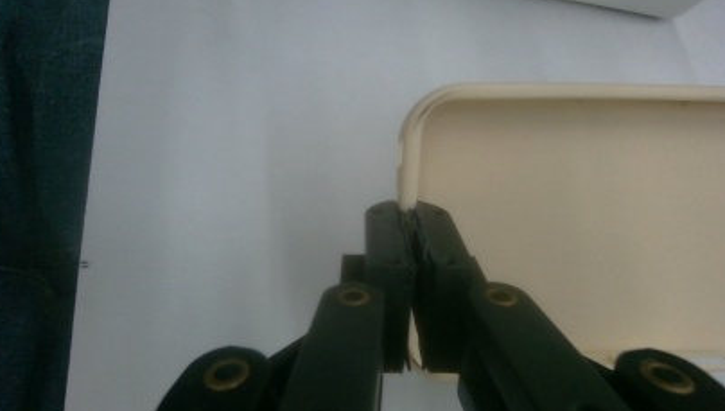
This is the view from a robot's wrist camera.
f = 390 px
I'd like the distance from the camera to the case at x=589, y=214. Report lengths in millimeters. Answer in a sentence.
From the lens, the case at x=589, y=214 is about 131 millimeters away.
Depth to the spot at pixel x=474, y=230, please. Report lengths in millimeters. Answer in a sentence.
The spot at pixel x=474, y=230 sits 131 millimeters from the camera.
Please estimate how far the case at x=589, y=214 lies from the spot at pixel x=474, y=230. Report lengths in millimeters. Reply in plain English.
Straight-line distance, the case at x=589, y=214 to the spot at pixel x=474, y=230: 40 millimeters.
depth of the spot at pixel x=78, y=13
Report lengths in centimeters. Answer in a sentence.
The spot at pixel x=78, y=13 has a depth from the camera of 22.1 centimeters.
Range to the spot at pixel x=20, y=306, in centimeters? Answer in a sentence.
The camera sees the spot at pixel x=20, y=306 at a depth of 19.8 centimeters.
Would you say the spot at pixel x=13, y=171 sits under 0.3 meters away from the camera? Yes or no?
Yes
